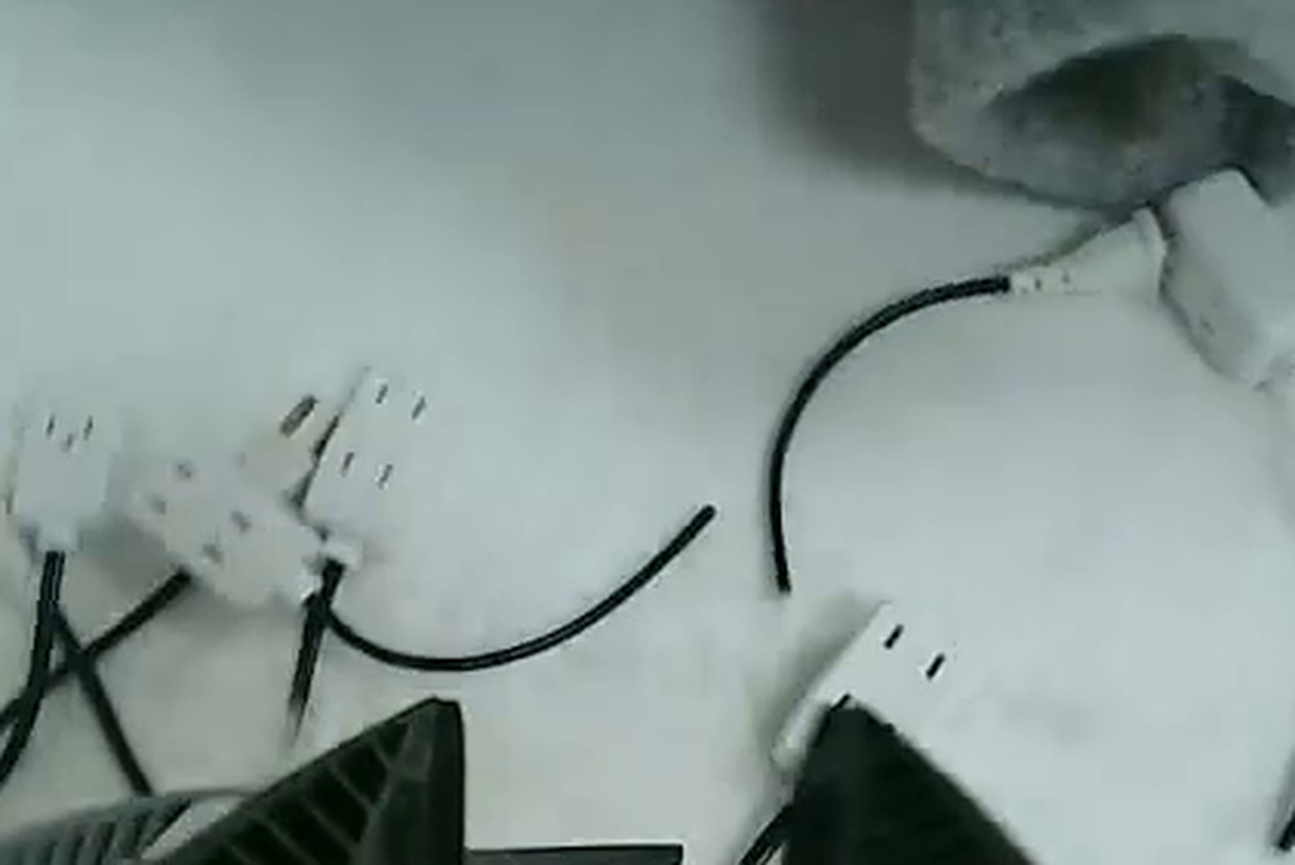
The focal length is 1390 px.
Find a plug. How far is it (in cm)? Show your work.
Location: (69, 441)
Edges: (12, 464), (108, 486)
Apparent size = sqrt((108 - 12)^2 + (486 - 464)^2) = 98 px
Actual size: about 3.2 cm
Distance = focal length * actual size / apparent size = 1390 * 3.2 / 98 = 45.4 cm
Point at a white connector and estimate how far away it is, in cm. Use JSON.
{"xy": [1244, 297], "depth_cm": 36.4}
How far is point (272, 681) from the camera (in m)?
0.39
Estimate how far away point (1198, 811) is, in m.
0.33
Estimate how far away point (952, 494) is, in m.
0.37
